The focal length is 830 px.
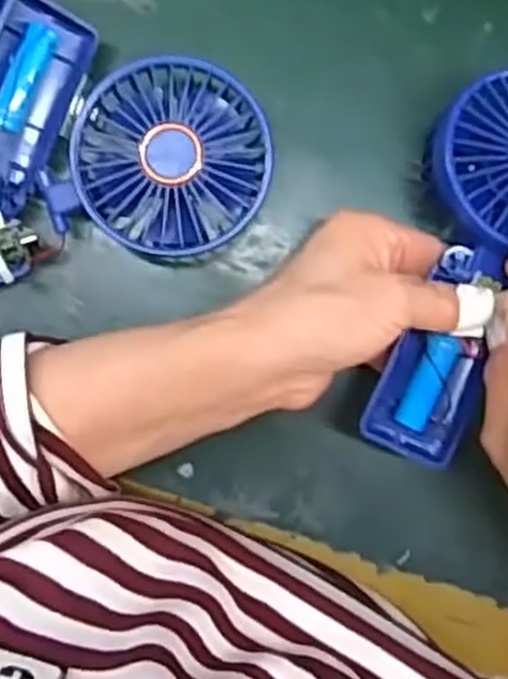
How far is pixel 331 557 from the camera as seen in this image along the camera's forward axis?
0.410 metres

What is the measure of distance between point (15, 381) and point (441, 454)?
186 millimetres

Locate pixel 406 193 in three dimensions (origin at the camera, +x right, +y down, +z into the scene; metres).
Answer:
(0.077, -0.073, 0.410)

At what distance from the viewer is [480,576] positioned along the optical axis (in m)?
0.418

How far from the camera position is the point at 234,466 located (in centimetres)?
40.8

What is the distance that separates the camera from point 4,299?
1.321 feet

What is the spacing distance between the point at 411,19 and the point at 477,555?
0.884 feet

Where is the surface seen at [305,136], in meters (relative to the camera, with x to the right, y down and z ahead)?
(0.026, -0.100, 0.403)

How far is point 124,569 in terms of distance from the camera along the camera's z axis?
27.9 cm

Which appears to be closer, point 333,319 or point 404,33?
point 333,319

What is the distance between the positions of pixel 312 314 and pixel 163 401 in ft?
0.216

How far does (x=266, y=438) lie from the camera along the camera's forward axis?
408mm

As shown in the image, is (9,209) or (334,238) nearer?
(334,238)

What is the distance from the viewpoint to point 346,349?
0.315 m

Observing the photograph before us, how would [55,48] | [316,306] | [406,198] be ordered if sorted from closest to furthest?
[316,306]
[55,48]
[406,198]

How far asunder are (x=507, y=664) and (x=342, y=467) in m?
0.131

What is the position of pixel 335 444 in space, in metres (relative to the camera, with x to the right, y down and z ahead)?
(0.040, 0.051, 0.410)

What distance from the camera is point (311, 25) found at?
1.315 feet

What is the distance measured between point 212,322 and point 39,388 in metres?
0.070

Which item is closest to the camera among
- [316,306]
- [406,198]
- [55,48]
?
[316,306]

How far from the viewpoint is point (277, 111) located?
0.402 meters

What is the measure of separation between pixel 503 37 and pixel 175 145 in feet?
0.603

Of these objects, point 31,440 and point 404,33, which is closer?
point 31,440
